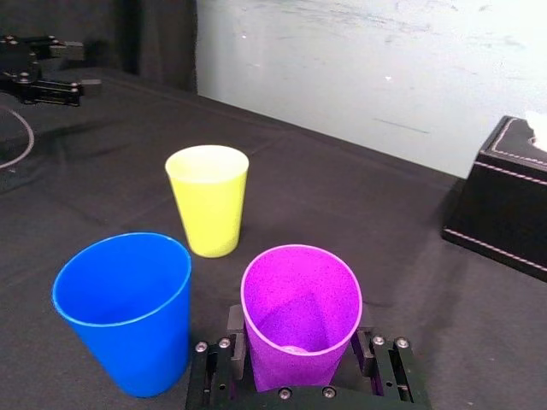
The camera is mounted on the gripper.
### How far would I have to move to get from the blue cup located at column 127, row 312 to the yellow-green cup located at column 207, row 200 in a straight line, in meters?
Roughly 0.092 meters

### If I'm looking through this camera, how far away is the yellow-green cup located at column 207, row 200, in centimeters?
Roughly 25.0 centimeters

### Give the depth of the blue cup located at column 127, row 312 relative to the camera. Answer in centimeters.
Roughly 21.2 centimeters

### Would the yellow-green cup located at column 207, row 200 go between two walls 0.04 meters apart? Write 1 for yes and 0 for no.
0

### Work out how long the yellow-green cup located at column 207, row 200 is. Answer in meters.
Roughly 0.096 meters

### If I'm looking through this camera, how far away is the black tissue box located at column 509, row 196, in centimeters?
Roughly 27.6 centimeters

